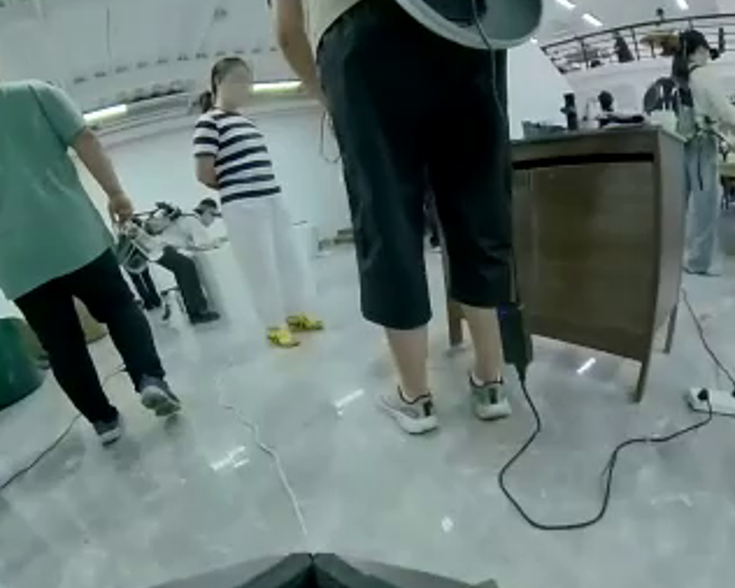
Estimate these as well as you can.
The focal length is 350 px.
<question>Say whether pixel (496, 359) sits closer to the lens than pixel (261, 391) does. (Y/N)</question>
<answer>Y</answer>
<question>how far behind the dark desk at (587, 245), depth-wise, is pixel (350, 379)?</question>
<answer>35.5 centimetres</answer>
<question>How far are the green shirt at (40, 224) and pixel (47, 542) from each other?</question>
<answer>99.9 centimetres</answer>
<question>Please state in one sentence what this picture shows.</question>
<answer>The picture shows several people standing, walking and sitting in a bright indoor space with a shiny grey floor, a wooden desk and cables lying on the ground.</answer>
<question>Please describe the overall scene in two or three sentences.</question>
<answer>The scene is a large, bright room with pale walls, ceiling lights and a glossy floor, viewed from a low position. A person in black cropped trousers stands beside a brown desk, while others nearby include a person in a green top and a person in a striped top with white trousers and yellow shoes. Further people are visible in the background, and a railing can be seen at the upper right.</answer>
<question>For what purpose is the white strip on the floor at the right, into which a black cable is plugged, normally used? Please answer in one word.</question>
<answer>Power</answer>
